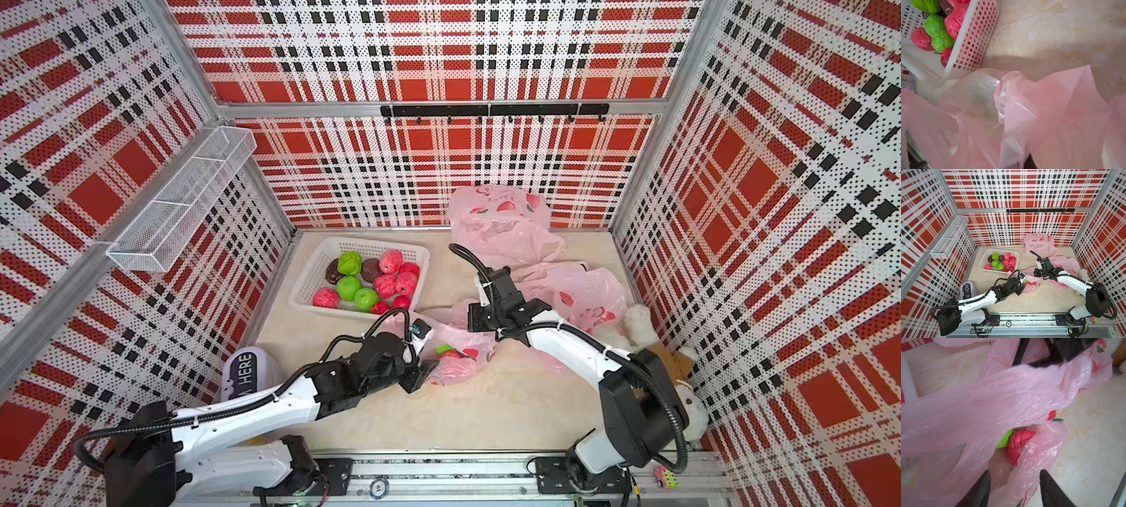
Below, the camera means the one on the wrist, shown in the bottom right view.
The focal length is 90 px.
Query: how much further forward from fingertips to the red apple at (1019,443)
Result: 0.066 m
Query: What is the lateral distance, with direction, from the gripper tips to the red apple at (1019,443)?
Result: right 0.009 m
